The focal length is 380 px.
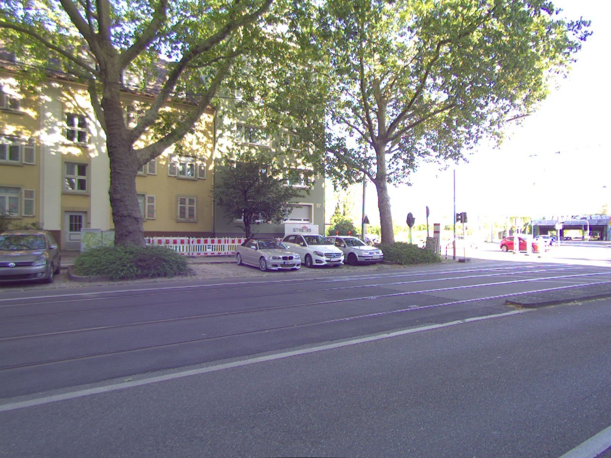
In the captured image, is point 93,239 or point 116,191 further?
point 93,239

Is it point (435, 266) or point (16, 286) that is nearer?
point (16, 286)

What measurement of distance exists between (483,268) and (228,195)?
1876cm

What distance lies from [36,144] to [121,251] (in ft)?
46.0

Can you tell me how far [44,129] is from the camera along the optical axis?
73.4 feet

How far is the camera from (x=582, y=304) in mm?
7765

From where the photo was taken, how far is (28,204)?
2204cm

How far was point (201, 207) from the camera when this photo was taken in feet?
90.8

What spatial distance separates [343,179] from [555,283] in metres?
11.1

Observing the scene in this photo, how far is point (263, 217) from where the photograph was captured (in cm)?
2771

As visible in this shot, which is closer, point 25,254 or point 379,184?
point 25,254

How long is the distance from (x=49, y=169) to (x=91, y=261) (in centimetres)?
1362

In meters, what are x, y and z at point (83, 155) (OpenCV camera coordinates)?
(-13.83, -4.37, 23.48)

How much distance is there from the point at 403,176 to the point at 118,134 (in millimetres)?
18168

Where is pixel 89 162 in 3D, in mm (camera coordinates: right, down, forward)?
(-13535, -4022, 23625)

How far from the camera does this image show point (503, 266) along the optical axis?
16.4m

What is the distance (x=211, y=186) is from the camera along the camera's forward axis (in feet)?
91.9

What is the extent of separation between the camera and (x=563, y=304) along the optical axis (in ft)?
25.3

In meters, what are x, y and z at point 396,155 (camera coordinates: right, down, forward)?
(6.43, -5.05, 26.71)

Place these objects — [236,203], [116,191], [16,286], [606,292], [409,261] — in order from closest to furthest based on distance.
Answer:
1. [606,292]
2. [16,286]
3. [116,191]
4. [409,261]
5. [236,203]

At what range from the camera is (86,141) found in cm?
2361

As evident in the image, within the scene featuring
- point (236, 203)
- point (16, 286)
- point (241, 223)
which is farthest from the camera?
point (241, 223)

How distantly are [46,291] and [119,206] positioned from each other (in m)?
5.60
